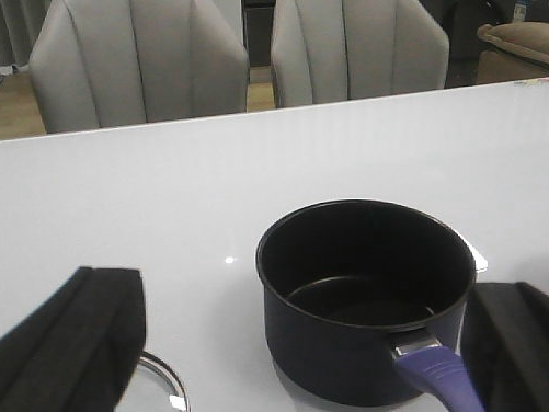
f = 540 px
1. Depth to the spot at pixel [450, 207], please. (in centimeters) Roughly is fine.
63cm
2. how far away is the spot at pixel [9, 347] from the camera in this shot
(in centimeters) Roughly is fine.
8cm
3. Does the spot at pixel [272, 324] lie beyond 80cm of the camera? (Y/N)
N
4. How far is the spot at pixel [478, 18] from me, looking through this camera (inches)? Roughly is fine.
75in
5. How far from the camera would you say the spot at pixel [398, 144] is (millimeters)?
787mm
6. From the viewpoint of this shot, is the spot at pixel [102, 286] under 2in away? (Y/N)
N
